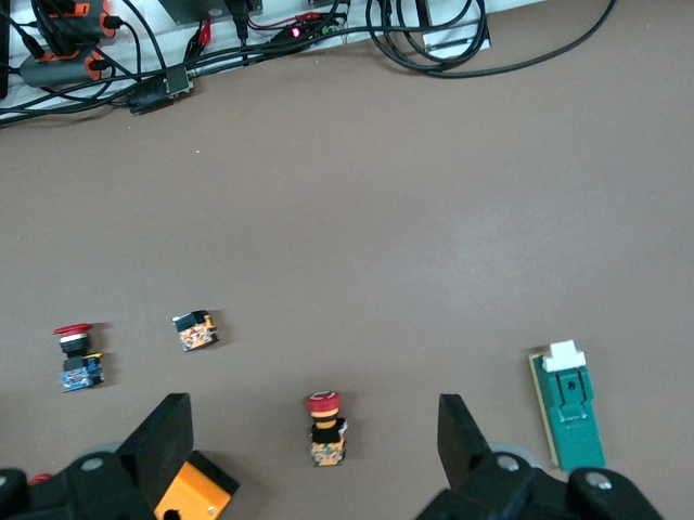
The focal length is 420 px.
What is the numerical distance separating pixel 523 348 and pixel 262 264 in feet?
1.038

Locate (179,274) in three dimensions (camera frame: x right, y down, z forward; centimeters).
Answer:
(-21.3, 1.2, 52.2)

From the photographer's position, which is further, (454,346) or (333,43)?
(333,43)

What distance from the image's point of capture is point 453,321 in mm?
479

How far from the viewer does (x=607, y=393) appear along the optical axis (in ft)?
1.484

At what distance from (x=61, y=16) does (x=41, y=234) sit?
27.9cm

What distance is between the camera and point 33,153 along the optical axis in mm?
563

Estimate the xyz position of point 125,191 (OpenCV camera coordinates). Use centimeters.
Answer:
(-29.2, -9.5, 54.2)

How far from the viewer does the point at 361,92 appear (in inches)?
20.39

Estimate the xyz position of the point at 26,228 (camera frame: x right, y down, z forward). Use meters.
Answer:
(-0.430, -0.049, 0.554)

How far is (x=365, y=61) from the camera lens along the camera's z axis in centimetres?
52.1

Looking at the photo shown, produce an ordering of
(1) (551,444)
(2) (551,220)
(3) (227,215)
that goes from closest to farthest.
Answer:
(1) (551,444) < (2) (551,220) < (3) (227,215)

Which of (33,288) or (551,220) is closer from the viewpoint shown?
(551,220)

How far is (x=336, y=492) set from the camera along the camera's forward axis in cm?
47.5

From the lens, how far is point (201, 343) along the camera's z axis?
1.585 feet

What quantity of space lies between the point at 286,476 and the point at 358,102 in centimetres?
45.4

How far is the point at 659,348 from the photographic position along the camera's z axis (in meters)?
0.451

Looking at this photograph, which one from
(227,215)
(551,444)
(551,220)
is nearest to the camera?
(551,444)

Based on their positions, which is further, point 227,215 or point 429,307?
point 227,215

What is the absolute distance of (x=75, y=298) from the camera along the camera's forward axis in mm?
536

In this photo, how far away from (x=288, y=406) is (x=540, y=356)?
0.286 metres

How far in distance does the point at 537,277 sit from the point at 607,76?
0.251 meters

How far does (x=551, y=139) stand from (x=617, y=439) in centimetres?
34.0
